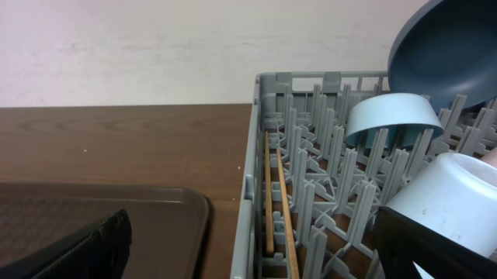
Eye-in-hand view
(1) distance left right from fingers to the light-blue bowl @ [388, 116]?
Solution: right: 16.8 cm
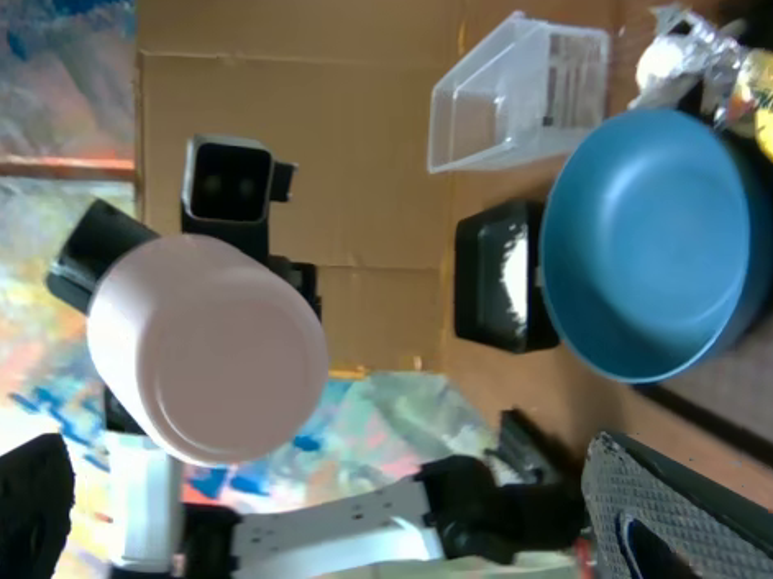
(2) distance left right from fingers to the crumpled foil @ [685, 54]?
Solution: right: 26.1 cm
